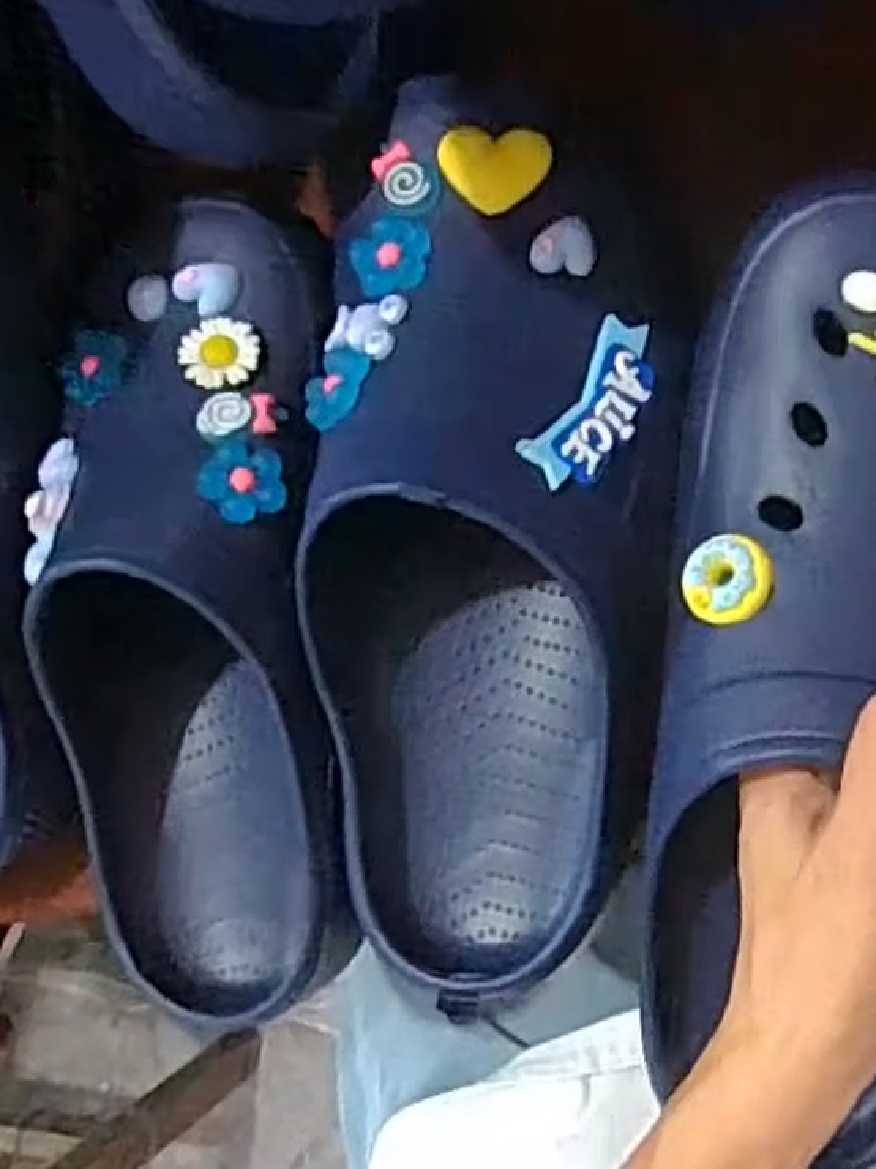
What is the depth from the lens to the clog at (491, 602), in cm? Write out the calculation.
Opposite edges: (534, 96), (442, 1011)
Physical size parallel to the image plane ≈ 26.4 cm
Size in pixels = √((534 - 442)² + (1011 - 96)²) = 920 px
Focal length ≈ 1210 px
Distance from the camera = focal length · physical size / size in pixels = 1210 · 26.4 / 920 = 34.7 cm
